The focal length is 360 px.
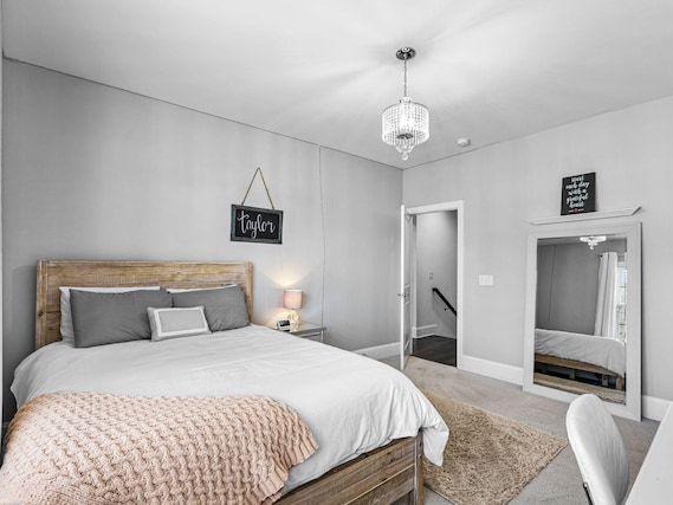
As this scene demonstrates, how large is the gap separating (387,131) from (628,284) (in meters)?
2.54

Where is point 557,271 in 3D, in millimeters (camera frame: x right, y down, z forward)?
(2221, 189, 3604)

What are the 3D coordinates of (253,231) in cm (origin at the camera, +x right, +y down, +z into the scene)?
(-86, -22, 377)

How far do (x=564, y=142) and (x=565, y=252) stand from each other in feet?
3.61

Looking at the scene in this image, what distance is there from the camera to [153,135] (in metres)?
3.18

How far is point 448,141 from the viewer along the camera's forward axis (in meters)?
4.09

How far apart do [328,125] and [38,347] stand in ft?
10.0

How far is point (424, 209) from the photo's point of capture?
16.0ft

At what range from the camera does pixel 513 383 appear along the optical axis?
3.87 metres

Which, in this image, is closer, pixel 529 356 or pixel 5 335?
pixel 5 335

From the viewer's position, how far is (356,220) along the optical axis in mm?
4705

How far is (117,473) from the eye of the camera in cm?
104

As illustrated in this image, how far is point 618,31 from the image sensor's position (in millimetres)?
2163

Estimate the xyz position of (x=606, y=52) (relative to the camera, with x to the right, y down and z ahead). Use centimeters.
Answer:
(179, -133, 238)

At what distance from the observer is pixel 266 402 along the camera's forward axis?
146cm

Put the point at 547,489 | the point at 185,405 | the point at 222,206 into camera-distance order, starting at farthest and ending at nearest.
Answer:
the point at 222,206
the point at 547,489
the point at 185,405

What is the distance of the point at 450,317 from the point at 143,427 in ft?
19.7

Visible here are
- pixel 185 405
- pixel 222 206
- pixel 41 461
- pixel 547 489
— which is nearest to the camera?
pixel 41 461

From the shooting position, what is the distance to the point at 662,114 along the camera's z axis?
118 inches

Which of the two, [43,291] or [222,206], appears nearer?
[43,291]

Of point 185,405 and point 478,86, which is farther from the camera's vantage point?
point 478,86

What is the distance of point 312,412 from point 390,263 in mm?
3699

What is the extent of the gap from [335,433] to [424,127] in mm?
1938
